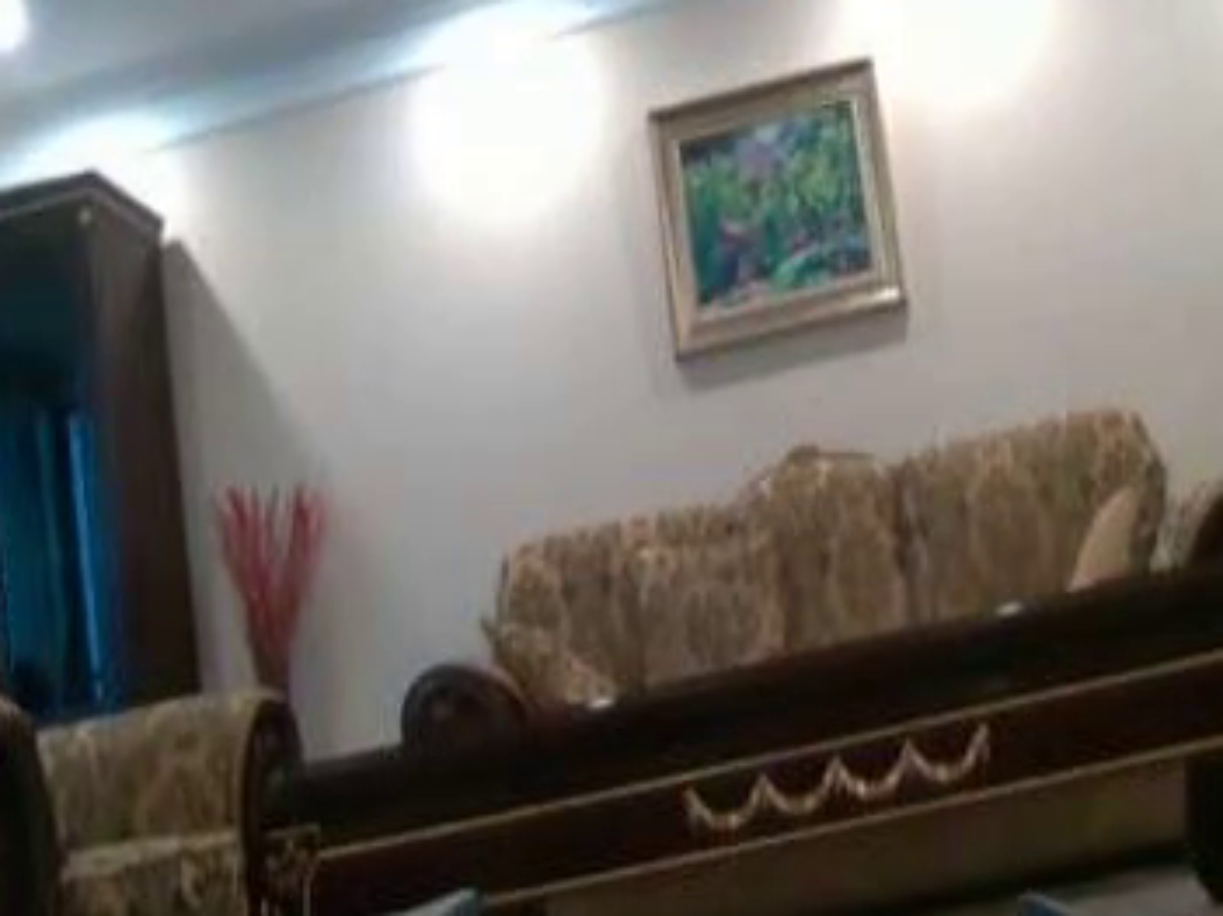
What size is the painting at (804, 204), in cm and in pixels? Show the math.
True size ≈ 74.9 cm
Opposite edges: (666, 223), (887, 193)
Apparent size = √((887 - 666)² + (223 - 193)²) = 223 px
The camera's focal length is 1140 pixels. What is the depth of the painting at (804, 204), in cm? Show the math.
Depth = focal length × true size / apparent size = 1140 × 74.9 / 223 = 382.9 cm
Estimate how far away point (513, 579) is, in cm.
353.7
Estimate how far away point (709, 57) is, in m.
3.909
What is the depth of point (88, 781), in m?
2.401
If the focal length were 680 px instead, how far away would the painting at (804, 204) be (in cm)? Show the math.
Depth = focal length × true size / apparent size = 680 × 74.9 / 223 = 228.4 cm
